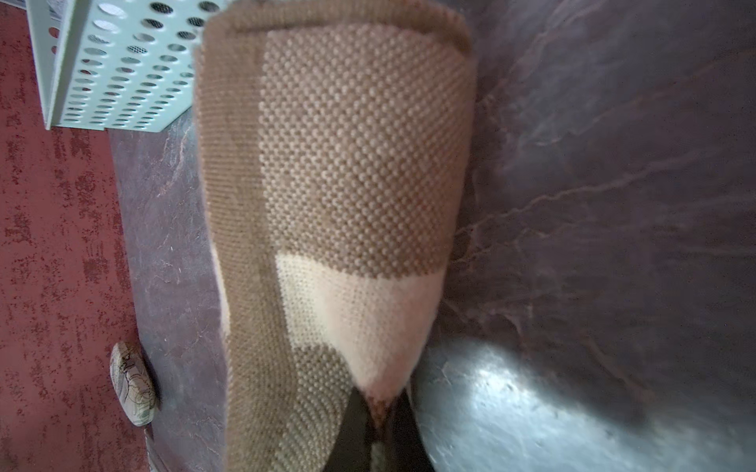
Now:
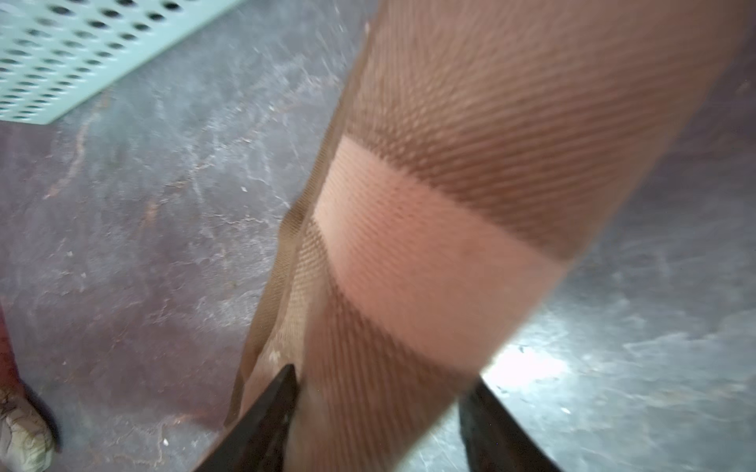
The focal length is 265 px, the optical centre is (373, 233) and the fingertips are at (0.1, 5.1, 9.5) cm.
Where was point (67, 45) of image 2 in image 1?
[163, 60]
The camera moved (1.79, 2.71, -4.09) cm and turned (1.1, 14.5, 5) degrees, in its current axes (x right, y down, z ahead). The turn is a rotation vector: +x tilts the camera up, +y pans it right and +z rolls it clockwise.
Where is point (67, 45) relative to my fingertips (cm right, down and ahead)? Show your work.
Same point in image 1: (163, 60)
Lens distortion: small
With the camera's turn undone = (163, 60) rotated by (-1.1, -14.5, -5) degrees = (6, 43)
Parallax in x = 6 − 67 = -61 px
Pixels from centre = 6 − 373 = -367 px
Depth = (focal length × move right − pixels from centre × move ahead) ÷ parallax = (265 × 1.79 − (-367) × (-4.09)) ÷ (-61) = (474.35 − 1501.03) ÷ (-61) = -1026.68 ÷ (-61) = 16.8 cm
Right of the camera ≈ -19.5 cm
Down from the camera ≈ -11.1 cm
Offset = (right, down, depth) − fingertips = (-19.5, -11.1, 16.8) − (0.1, 5.1, 9.5) = (-19.6, -16.2, 7.3) cm
Between the fingers? no
